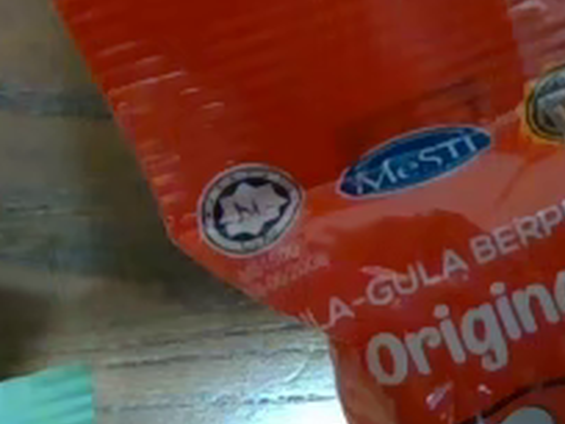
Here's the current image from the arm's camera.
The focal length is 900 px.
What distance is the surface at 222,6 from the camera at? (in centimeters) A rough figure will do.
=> about 9 cm
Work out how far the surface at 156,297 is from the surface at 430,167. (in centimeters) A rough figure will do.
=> about 5 cm
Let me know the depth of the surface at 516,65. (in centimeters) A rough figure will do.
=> about 8 cm
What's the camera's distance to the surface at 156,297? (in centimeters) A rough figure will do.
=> about 12 cm
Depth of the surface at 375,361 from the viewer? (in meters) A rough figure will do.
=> about 0.08 m
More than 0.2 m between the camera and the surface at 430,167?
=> no
